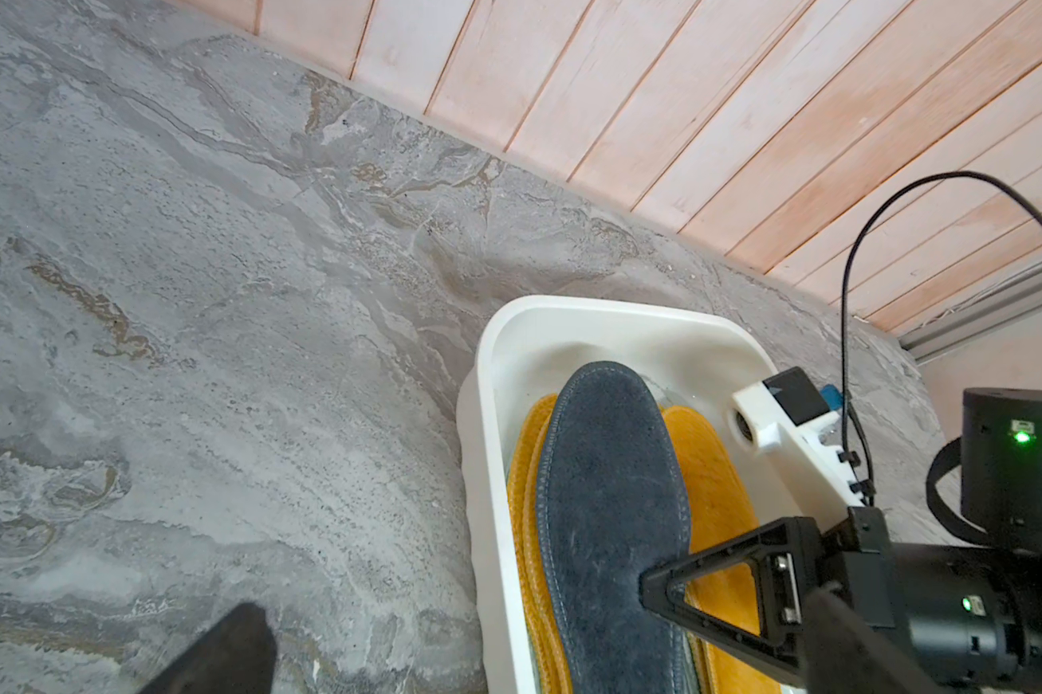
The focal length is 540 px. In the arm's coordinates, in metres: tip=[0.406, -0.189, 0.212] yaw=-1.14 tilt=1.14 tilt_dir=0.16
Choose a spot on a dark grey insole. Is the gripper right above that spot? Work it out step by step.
Dark grey insole: at (614, 534)
Where the gripper would land: (315, 676)
Error right in the picture ≈ 0.129 m
Error up in the picture ≈ 0.060 m
Picture right, in the arm's axes = (cos(yaw), sin(yaw)) = (cos(-1.14), sin(-1.14)) = (0.418, -0.909)
Picture up, in the arm's axes = (-sin(yaw), cos(yaw)) = (0.909, 0.418)
Move = error right × picture right + error up × picture up = 0.129 × (0.418, -0.909) + 0.060 × (0.909, 0.418) = (0.108, -0.092) m
New position = tip + move = (0.406, -0.189) + (0.108, -0.092) = (0.514, -0.281) m
Distance to move = √(0.108² + (-0.092)²) = 0.142 m
Lined up (within 0.02 m)? 0.142 ≥ 0.02, so no
